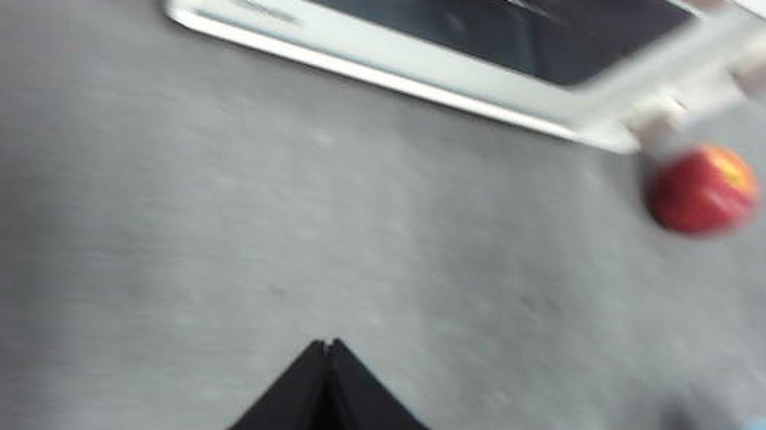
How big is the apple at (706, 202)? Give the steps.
Real size ≈ 7.3 cm
Opposite edges: (682, 153), (721, 232)
Size in pixels = √((721 − 682)² + (232 − 153)²) = 88 px
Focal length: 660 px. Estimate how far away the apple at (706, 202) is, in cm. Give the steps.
Depth = focal length × real size ÷ size in pixels = 660 × 7.3 ÷ 88 = 54.8 cm
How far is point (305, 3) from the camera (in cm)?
34.8
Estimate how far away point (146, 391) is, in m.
0.307
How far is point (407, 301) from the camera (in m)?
0.404
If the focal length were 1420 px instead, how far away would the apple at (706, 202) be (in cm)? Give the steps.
Depth = focal length × real size ÷ size in pixels = 1420 × 7.3 ÷ 88 = 117.8 cm
